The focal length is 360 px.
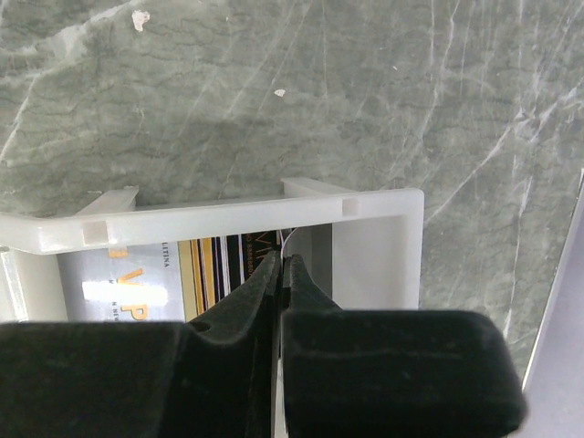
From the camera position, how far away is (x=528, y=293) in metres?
0.300

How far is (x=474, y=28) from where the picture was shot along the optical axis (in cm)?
23.2

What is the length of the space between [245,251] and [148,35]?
0.117 meters

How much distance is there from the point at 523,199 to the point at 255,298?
263 mm

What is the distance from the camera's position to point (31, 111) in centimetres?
16.5

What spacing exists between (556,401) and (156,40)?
0.453 m

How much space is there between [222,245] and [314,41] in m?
0.124

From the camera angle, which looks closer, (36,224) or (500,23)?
(36,224)

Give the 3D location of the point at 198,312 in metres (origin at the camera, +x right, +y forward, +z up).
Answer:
(-0.052, 0.187, -0.050)

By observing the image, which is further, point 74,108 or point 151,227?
point 74,108

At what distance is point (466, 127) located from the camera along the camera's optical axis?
24.5cm

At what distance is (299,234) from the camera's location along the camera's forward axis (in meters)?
0.214

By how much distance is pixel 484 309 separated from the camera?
286 millimetres

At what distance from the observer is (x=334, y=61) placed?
20.6 centimetres

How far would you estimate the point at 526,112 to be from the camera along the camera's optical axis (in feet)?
0.853

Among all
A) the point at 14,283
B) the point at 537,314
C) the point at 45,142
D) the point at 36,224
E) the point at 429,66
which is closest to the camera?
the point at 36,224

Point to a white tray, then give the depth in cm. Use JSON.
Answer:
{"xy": [365, 204], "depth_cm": 14.3}

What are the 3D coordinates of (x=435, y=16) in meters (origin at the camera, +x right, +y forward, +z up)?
(0.085, 0.222, 0.124)
